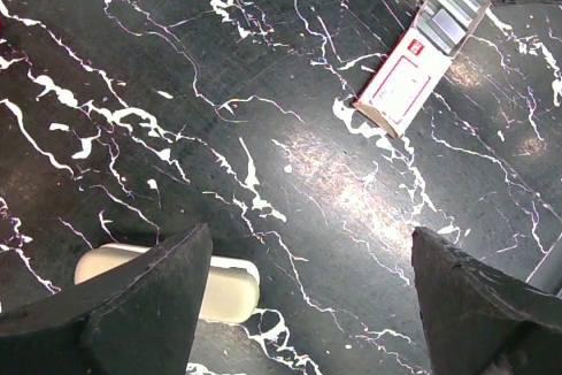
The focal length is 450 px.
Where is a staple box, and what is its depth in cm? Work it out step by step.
Location: (410, 89)
Edge pixels: (403, 31), (451, 63)
Span in pixels = √((451 − 403)² + (63 − 31)²) = 58 px
Physical span ≈ 4.1 cm
Depth = focal length × physical span / span in pixels = 450 × 4.1 / 58 = 31.8 cm
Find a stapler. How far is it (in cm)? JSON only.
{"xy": [230, 293], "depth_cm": 25.0}
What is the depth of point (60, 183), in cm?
28.5
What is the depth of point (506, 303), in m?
0.08
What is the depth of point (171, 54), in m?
0.30
